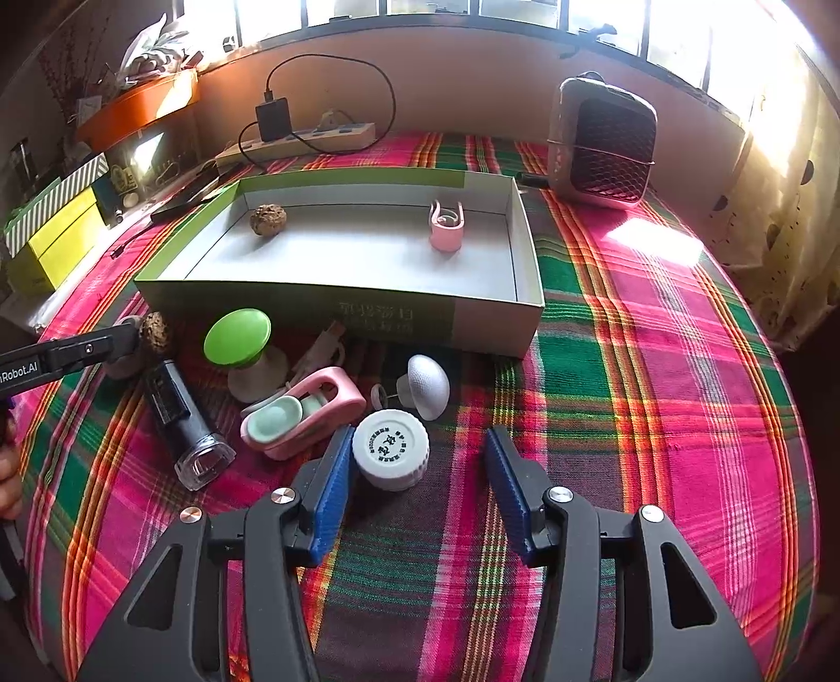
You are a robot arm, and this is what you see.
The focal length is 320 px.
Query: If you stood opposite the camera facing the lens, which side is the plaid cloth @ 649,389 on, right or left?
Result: Left.
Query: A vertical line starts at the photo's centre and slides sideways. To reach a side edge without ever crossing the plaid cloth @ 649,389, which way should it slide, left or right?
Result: Left.
